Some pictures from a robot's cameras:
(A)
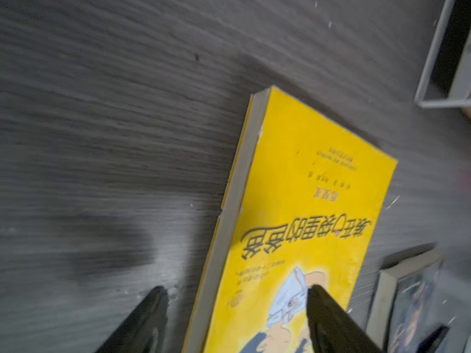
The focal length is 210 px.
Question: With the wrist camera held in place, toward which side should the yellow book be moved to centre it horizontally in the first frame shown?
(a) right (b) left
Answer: b

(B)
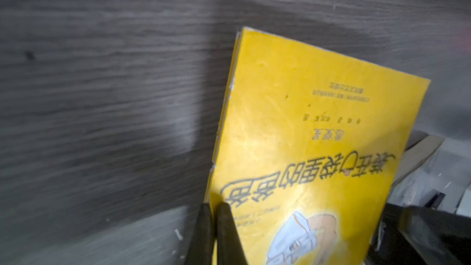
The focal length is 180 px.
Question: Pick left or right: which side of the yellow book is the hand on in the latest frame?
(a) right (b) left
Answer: b

